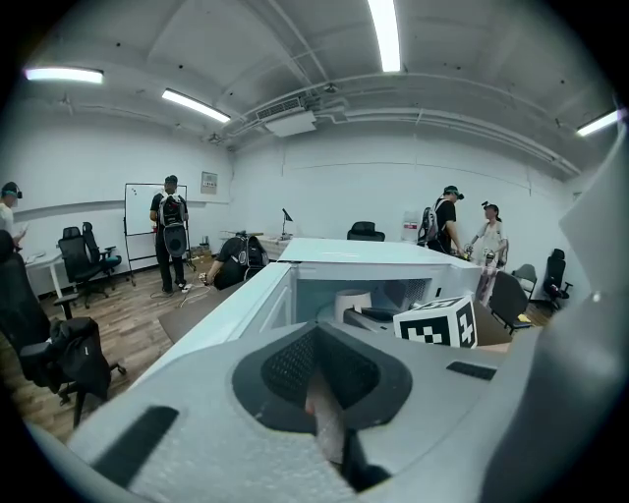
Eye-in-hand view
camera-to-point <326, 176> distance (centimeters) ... 260
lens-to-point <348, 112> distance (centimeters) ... 172
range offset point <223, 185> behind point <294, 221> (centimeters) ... 45
